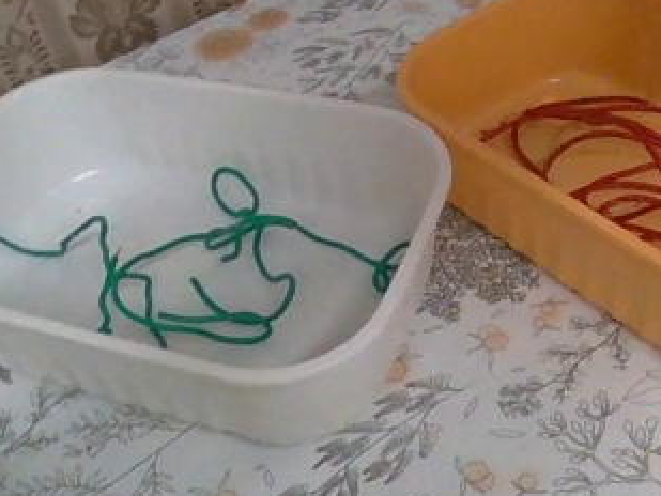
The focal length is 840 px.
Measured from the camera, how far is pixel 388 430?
1.122ft

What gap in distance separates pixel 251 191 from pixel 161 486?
0.168 meters

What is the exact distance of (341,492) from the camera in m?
0.325

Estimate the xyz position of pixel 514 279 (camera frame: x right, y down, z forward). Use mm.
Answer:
(88, 15, 393)

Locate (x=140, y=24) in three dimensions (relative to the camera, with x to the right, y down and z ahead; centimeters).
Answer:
(-13.4, -15.8, 59.6)

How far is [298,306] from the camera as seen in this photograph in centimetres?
39.1

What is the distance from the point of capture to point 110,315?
389 millimetres

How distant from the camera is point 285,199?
17.53 inches

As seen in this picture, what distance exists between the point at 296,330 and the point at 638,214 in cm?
17.5

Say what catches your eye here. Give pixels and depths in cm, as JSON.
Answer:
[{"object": "white tray", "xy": [311, 390], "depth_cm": 29.9}]

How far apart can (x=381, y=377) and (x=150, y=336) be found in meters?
0.115

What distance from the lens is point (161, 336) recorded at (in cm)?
38.8

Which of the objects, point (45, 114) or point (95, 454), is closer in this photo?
point (95, 454)

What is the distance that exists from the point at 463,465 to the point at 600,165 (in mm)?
192

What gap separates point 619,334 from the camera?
36.1cm

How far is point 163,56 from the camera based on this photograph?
22.63 inches

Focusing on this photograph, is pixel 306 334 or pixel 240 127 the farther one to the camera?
pixel 240 127

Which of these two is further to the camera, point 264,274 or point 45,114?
point 45,114
